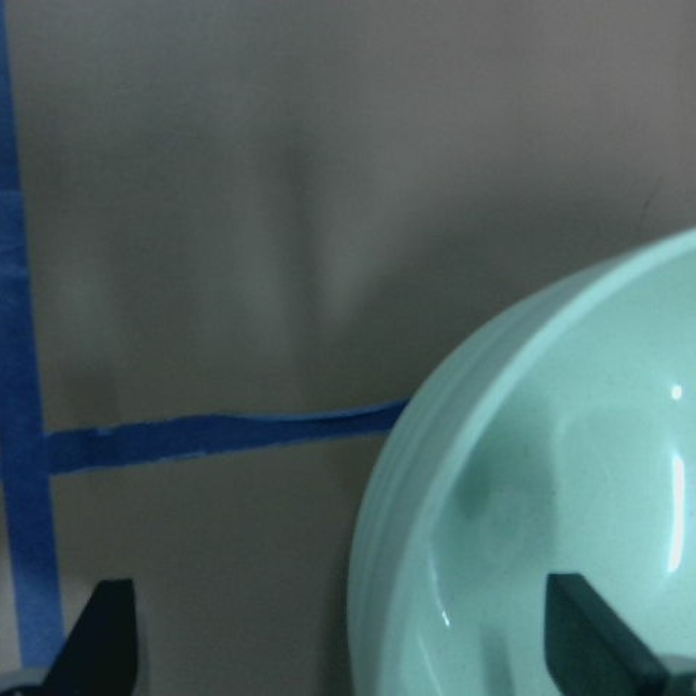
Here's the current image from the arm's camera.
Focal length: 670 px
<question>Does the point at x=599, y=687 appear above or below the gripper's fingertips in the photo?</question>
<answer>below</answer>
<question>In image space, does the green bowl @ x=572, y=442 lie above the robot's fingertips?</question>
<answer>yes</answer>
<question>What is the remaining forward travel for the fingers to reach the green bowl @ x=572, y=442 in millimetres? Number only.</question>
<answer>24</answer>
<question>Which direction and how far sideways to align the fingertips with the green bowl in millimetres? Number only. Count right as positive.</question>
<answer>+65</answer>
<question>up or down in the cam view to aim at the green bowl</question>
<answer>up</answer>
